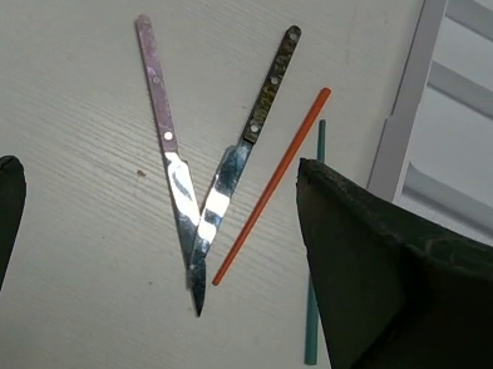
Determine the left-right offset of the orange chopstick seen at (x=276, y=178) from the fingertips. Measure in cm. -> right 8.5 cm
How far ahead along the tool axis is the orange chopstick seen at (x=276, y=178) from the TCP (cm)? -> 12.7 cm
